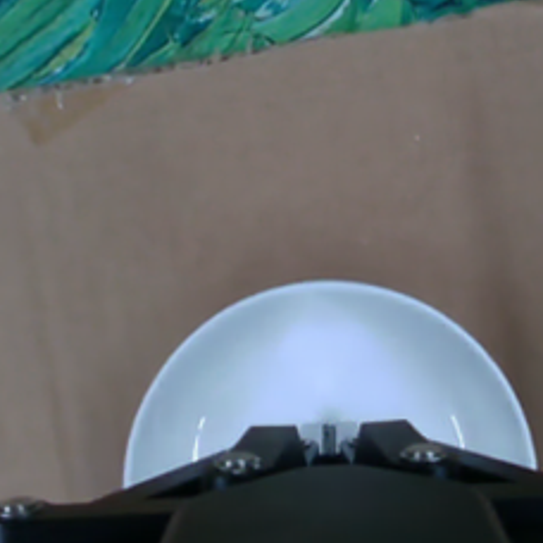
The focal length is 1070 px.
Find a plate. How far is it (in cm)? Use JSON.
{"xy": [329, 370], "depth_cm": 27.7}
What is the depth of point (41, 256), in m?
0.290
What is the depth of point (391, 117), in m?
0.287
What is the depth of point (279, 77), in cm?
28.8
